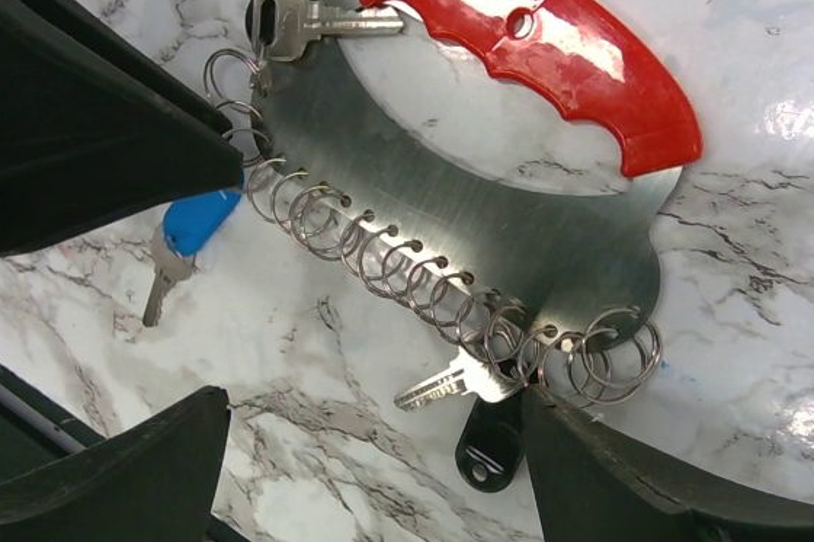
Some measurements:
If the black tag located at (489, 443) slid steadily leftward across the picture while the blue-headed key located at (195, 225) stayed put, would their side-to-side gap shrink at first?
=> yes
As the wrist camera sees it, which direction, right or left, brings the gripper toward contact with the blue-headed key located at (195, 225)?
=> left
